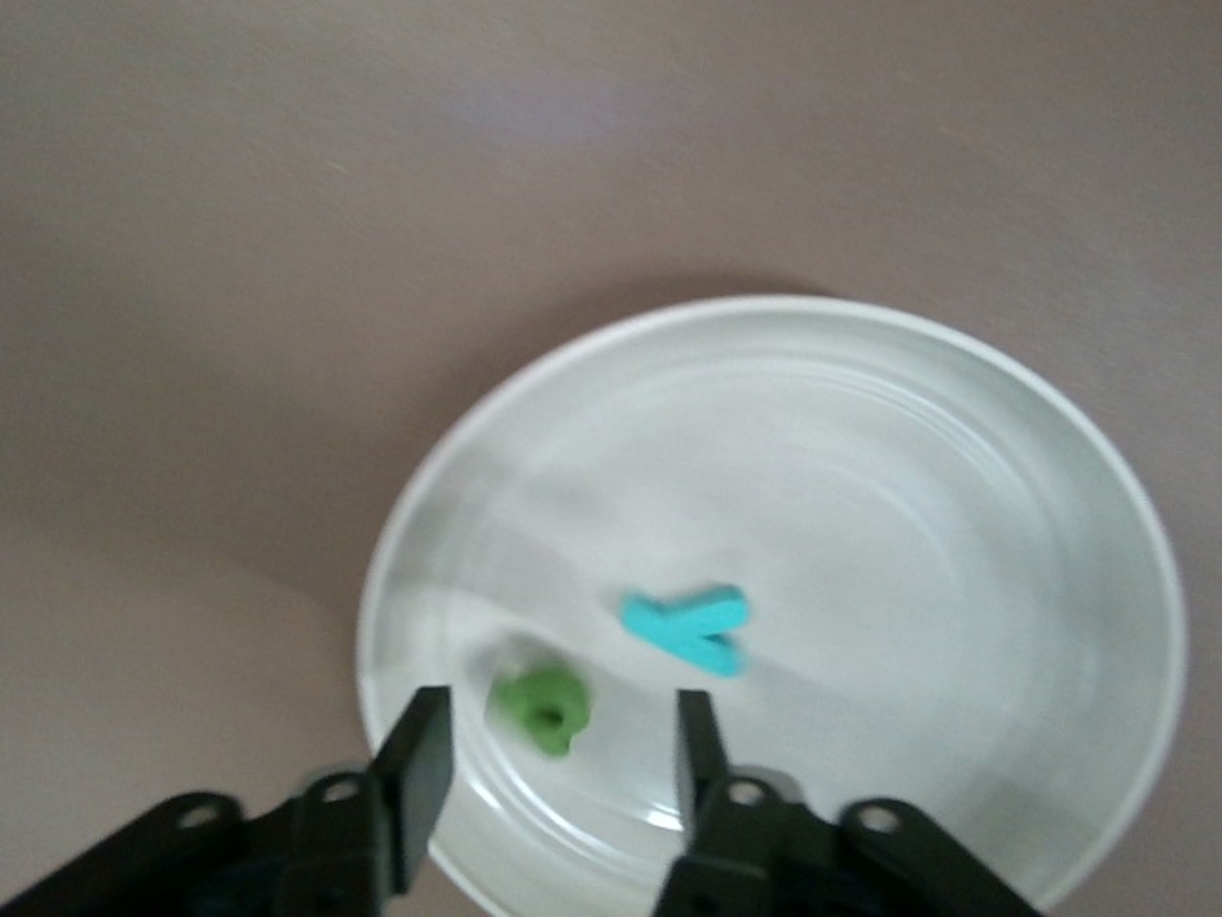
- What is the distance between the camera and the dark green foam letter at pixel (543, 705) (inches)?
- about 8.0 in
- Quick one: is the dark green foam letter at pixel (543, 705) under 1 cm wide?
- no
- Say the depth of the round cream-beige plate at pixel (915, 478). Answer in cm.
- about 18.1 cm
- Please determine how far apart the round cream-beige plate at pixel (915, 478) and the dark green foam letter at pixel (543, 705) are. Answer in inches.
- about 4.5 in
